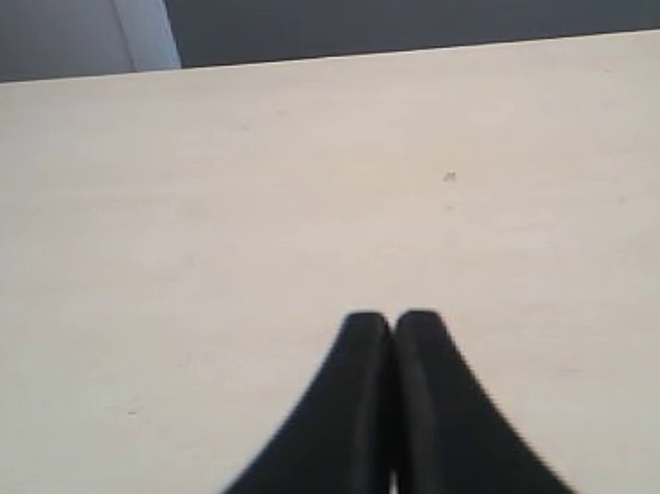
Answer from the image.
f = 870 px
Operator: Which is the more faraway one, the point at (248, 448) or the point at (532, 239)?
Robot: the point at (532, 239)
Operator: How far does the point at (201, 326) sit from the point at (532, 239)? Report lengths in centimeters.
Robot: 17.8cm
Operator: The point at (342, 112) or the point at (201, 326): which one is farther away from the camera?
Robot: the point at (342, 112)
Operator: How far is the point at (621, 219) away from the point at (248, 448)? Report lengths in centimeters.
Robot: 23.3cm
Operator: From the camera's point of view, is the point at (54, 100) or the point at (554, 77) farther away?
Robot: the point at (54, 100)
Operator: Estimate the real-world distance between the point at (54, 100) and the point at (554, 77). Report lengths in centimeters.
Robot: 39.6cm
Operator: Does the point at (621, 219) lie beyond 100cm of the camera? Reply YES or NO.
Robot: NO
